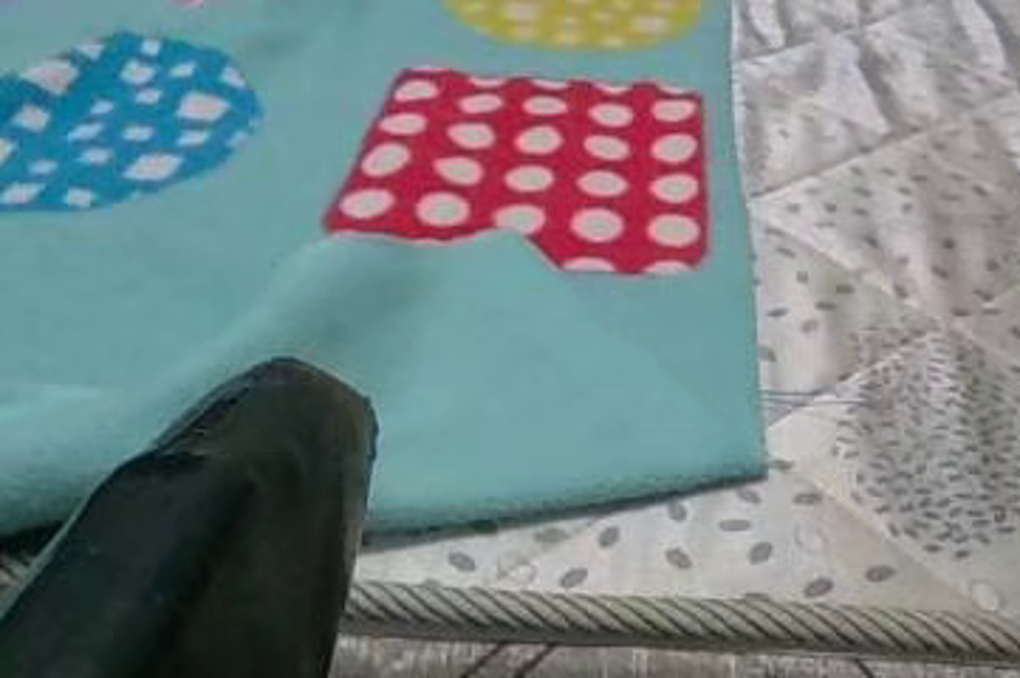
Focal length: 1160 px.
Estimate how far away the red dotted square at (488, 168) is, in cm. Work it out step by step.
True span ≈ 13.8 cm
Edge pixels: (358, 160), (704, 182)
Span in the image = √((704 - 358)² + (182 - 160)²) = 347 px
Distance = focal length × true span / span in the image = 1160 × 13.8 / 347 = 46.1 cm
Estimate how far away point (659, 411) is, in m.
0.352
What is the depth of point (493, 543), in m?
0.309
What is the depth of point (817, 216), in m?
0.463
